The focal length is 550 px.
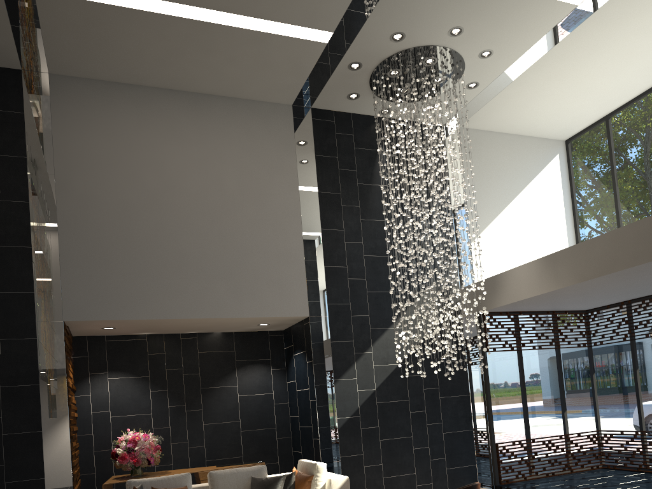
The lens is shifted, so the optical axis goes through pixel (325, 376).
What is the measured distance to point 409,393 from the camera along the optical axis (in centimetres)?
841

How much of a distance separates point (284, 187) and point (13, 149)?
343 centimetres

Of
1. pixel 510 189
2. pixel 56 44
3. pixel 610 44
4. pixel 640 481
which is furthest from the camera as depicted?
pixel 510 189

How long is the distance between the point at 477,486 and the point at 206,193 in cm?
569

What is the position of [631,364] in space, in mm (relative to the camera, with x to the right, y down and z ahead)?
(5026, -195, 9020)

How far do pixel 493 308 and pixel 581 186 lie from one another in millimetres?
3201

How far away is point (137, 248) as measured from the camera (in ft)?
23.3

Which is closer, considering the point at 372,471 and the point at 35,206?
the point at 35,206

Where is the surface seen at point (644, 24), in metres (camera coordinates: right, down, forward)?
(3.99, -4.42, 6.89)

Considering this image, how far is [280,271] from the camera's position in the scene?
780 centimetres

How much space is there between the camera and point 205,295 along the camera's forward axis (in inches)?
291

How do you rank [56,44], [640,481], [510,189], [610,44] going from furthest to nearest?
[510,189] > [640,481] > [610,44] > [56,44]

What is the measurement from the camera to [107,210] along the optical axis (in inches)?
276

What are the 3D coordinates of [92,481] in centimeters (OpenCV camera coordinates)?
(-336, 151, 788)

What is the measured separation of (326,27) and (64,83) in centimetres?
337

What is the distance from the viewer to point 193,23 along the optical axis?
6.21 metres

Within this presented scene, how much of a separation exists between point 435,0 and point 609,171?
4.70m

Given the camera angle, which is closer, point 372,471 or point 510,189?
point 372,471

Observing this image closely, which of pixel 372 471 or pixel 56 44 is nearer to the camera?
pixel 56 44

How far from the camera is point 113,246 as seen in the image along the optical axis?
700cm

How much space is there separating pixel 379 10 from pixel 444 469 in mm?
6188

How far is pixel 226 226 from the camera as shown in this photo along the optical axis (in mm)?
7563

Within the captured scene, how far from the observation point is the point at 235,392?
28.7ft
